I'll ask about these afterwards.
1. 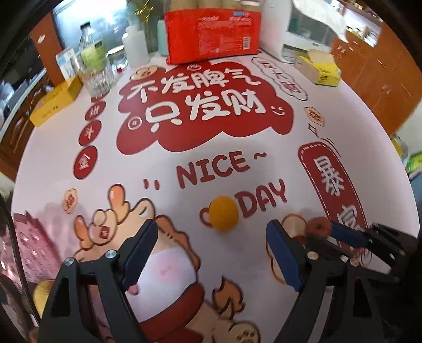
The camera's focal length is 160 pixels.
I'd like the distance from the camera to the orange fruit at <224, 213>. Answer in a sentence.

The orange fruit at <224, 213> appears at a camera distance of 15.7 cm.

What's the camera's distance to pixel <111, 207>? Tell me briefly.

The depth of pixel <111, 207> is 17.8 cm.

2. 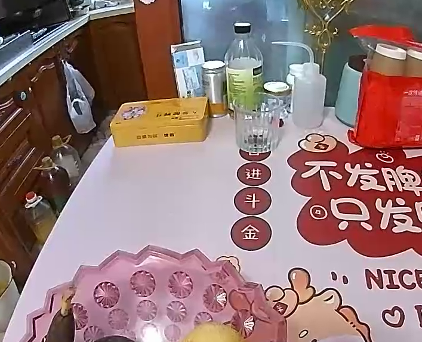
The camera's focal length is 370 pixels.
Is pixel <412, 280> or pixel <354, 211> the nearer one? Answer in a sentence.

Pixel <412, 280> and pixel <354, 211> differ in depth, and the closer of them is pixel <412, 280>.

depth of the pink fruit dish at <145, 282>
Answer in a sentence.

The camera sees the pink fruit dish at <145, 282> at a depth of 38.8 cm.

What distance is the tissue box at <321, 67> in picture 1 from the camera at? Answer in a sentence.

The tissue box at <321, 67> in picture 1 has a depth from the camera of 29.9 cm.

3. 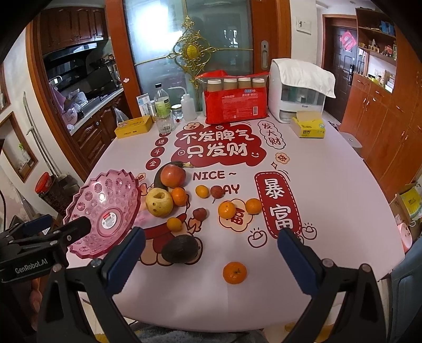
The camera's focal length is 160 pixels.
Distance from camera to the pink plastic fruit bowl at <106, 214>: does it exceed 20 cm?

Yes.

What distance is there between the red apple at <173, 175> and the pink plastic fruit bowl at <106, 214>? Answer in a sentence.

The distance from the red apple at <173, 175> to the pink plastic fruit bowl at <106, 214> is 24.3 cm.

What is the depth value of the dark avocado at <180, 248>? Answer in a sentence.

The camera sees the dark avocado at <180, 248> at a depth of 28.5 cm.

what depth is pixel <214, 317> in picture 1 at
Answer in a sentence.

The distance from the camera to pixel <214, 317> in picture 1 is 12.9 cm.

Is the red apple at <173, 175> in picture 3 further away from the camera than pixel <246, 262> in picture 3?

Yes.

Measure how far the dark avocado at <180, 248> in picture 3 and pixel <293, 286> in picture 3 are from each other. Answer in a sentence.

The distance of the dark avocado at <180, 248> in picture 3 from pixel <293, 286> in picture 3 is about 24.6 cm.

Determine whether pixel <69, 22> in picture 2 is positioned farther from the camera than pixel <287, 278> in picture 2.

Yes.

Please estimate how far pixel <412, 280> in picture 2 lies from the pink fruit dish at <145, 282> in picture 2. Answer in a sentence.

The Euclidean distance from pixel <412, 280> in picture 2 to the pink fruit dish at <145, 282> in picture 2 measures 33.2 cm.

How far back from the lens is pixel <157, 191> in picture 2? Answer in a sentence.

Measured from the camera, pixel <157, 191> in picture 2 is 58.9 cm away.

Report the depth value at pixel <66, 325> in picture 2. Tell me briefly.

The depth of pixel <66, 325> in picture 2 is 30.5 cm.

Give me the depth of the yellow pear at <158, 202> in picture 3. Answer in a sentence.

The picture puts the yellow pear at <158, 202> in picture 3 at a depth of 35.1 cm.

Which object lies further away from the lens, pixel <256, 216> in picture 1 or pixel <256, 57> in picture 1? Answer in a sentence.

Ranking pixel <256, 216> in picture 1 and pixel <256, 57> in picture 1 by depth, the farther comes out as pixel <256, 57> in picture 1.

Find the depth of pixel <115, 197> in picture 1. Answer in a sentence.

The picture puts pixel <115, 197> in picture 1 at a depth of 18.4 cm.

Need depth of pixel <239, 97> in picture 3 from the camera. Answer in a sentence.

The camera is separated from pixel <239, 97> in picture 3 by 59.6 cm.

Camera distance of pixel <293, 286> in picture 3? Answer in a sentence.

The camera is separated from pixel <293, 286> in picture 3 by 24.4 cm.

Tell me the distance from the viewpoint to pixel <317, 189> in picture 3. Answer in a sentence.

The estimated depth of pixel <317, 189> in picture 3 from the camera is 39.9 cm.

